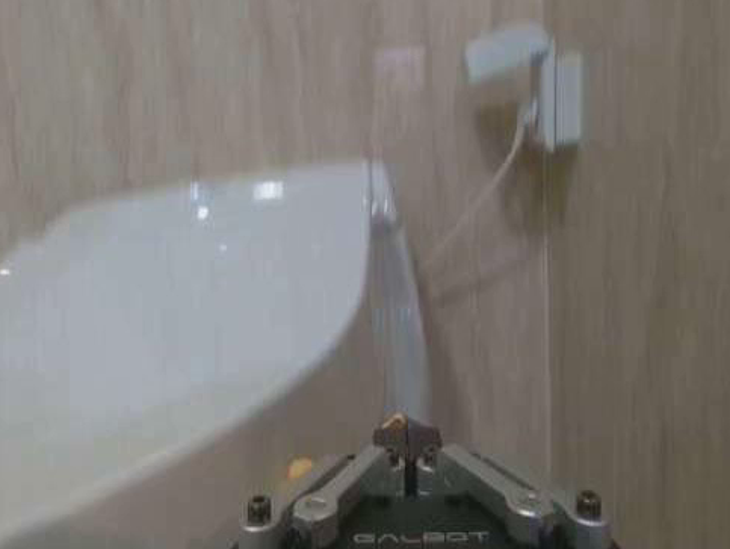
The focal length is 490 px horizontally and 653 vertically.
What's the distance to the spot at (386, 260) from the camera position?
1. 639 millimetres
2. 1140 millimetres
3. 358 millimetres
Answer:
1
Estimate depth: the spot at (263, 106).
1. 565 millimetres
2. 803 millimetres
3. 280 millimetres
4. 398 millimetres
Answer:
2
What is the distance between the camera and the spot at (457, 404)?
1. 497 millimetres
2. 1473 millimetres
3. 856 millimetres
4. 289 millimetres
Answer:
3
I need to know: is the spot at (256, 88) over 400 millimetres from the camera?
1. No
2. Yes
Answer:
2
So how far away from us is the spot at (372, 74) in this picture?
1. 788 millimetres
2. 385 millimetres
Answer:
1
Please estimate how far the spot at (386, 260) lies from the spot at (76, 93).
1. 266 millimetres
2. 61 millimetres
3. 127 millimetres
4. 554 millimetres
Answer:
4
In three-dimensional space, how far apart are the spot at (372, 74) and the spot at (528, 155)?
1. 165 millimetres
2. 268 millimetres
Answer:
2
